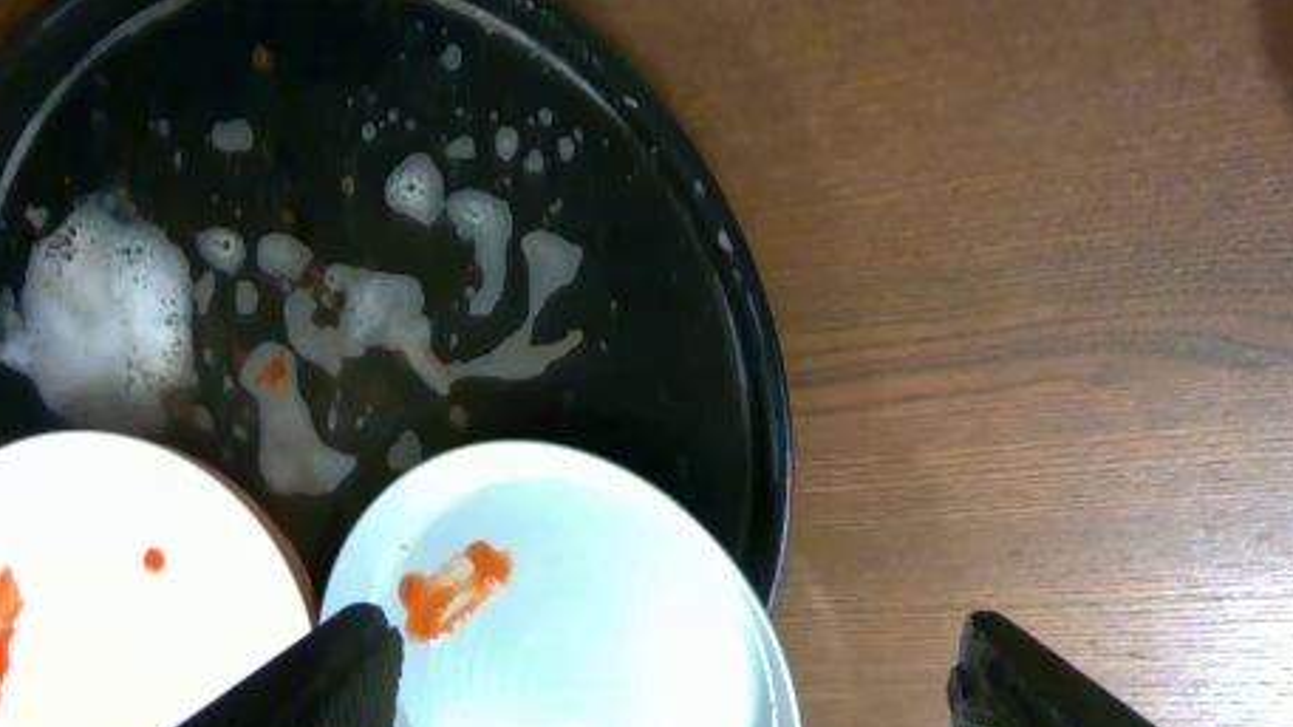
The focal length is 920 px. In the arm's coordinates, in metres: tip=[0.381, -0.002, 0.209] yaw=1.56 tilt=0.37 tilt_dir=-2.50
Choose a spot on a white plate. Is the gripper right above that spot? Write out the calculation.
White plate: at (140, 643)
Going straight down, the gripper lands at: (820, 337)
Gap right in the image ≈ -0.278 m
Gap up in the image ≈ -0.140 m
Image right, in the arm's axes = (cos(yaw), sin(yaw)) = (cos(1.56), sin(1.56)) = (0.011, 1.000)
Image up, in the arm's axes = (-sin(yaw), cos(yaw)) = (-1.000, 0.011)
Move = gap right × image right + gap up × image up = -0.278 × (0.011, 1.000) + (-0.140) × (-1.000, 0.011) = (0.137, -0.280) m
Target = tip + move = (0.381, -0.002) + (0.137, -0.280) = (0.518, -0.282) m
Distance to move = √(0.137² + (-0.280)²) = 0.312 m
Lined up (within 0.02 m)? 0.312 ≥ 0.02, so no
